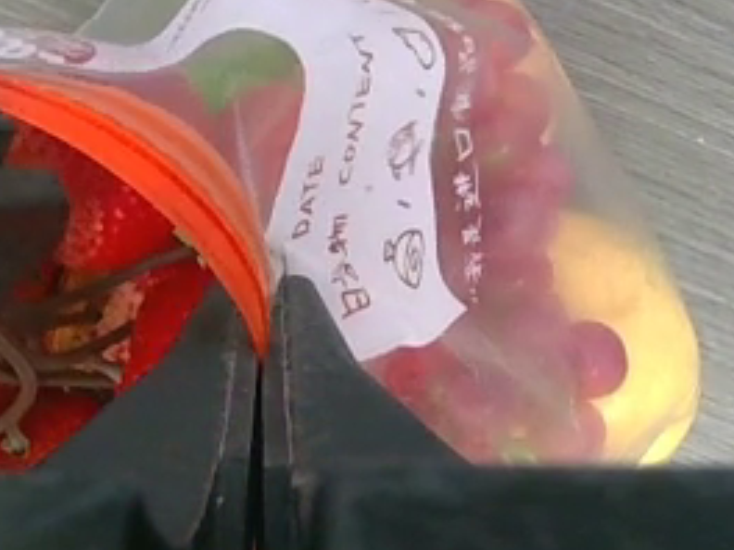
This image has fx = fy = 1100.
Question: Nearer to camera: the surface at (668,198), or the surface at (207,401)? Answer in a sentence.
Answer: The surface at (207,401) is the nearer one.

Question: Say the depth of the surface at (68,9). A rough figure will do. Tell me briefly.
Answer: 0.36 metres from the camera.

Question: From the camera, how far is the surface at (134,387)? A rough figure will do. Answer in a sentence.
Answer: I'd say 0.10 metres.

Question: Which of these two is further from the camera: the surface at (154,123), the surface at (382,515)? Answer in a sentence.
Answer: That would be the surface at (154,123).

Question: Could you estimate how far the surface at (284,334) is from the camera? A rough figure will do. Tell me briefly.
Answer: Somewhere near 0.12 metres.

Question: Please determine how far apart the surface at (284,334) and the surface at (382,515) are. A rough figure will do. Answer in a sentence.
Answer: That's roughly 0.08 metres.

